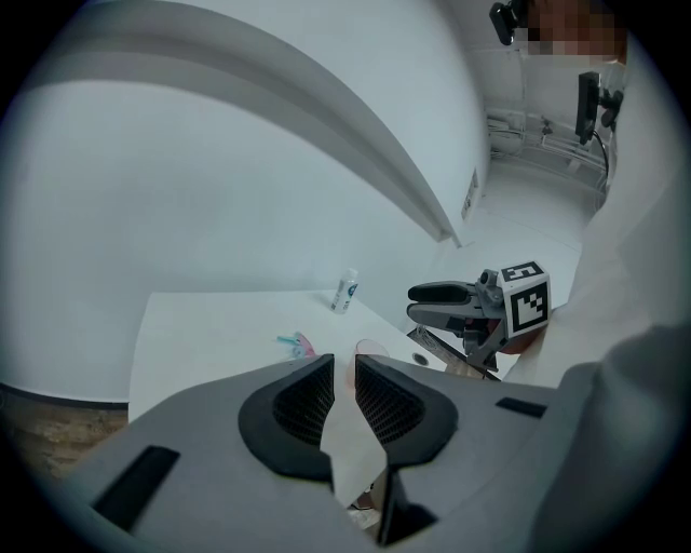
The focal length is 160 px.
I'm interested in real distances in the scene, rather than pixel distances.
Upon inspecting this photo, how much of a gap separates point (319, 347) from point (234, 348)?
211 mm

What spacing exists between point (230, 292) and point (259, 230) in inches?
9.70

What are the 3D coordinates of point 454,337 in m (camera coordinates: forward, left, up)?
(2.155, -1.644, -0.938)

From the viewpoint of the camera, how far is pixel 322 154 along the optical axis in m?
0.520

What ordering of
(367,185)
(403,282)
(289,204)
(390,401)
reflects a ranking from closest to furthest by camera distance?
(390,401) → (289,204) → (367,185) → (403,282)

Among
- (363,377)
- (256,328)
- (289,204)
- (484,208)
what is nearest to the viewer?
(363,377)

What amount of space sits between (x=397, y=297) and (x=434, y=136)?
128.8cm

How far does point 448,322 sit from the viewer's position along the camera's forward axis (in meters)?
0.183

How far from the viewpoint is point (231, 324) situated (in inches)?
14.25

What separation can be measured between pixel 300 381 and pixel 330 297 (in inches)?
26.28

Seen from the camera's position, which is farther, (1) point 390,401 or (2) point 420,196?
(2) point 420,196

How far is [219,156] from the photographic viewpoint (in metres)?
0.326

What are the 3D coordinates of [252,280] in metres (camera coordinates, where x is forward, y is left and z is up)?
(0.558, 0.352, -0.014)

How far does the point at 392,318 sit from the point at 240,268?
4.990 feet

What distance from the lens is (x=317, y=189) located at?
57.7 centimetres

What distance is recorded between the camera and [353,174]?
643 millimetres

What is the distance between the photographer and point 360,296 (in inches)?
42.59

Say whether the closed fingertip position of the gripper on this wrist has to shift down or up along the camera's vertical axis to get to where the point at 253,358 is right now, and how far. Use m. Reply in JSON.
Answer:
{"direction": "down", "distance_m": 0.124}

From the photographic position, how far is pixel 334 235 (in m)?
0.728

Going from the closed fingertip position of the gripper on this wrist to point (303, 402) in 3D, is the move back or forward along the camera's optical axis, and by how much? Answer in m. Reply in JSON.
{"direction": "back", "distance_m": 0.035}

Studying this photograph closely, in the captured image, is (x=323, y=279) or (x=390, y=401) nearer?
(x=390, y=401)

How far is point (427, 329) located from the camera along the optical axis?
2.414 m

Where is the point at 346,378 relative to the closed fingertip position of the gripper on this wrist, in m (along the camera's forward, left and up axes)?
(0.241, 0.010, -0.189)

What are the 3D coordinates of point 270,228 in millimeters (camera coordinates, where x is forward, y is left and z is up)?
(528, 266, 168)

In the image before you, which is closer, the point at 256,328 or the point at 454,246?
the point at 256,328

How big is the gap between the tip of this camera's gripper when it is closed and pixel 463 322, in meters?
0.155

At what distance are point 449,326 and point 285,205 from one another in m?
0.579
